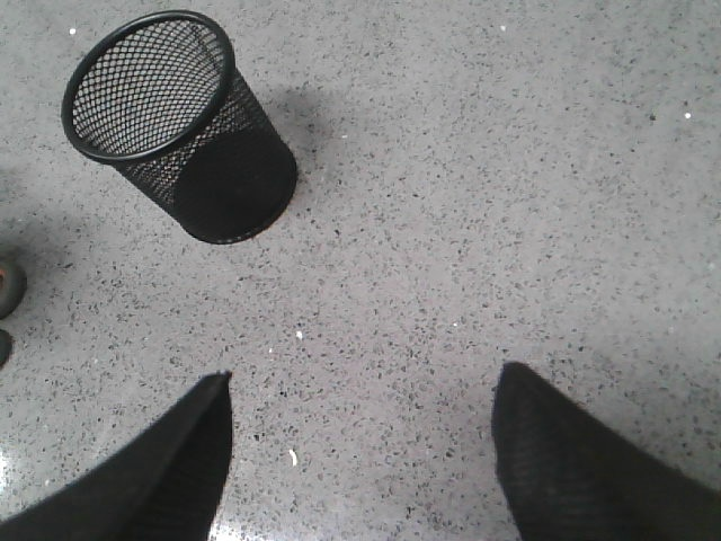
Query: Report the point-to-point distance between the surface at (506, 215) and the surface at (64, 519).
Result: ~263 millimetres
Query: Along the viewing direction, how far away is the surface at (281, 406)?
Result: ~282 millimetres
Query: In this picture, how far from the camera is the surface at (484, 80)?
Result: ~339 millimetres
Query: Please tell me the depth of the surface at (506, 215) as seen from the camera.
Result: ~298 millimetres
Query: Report the depth value at the surface at (64, 519).
Result: ~66 millimetres
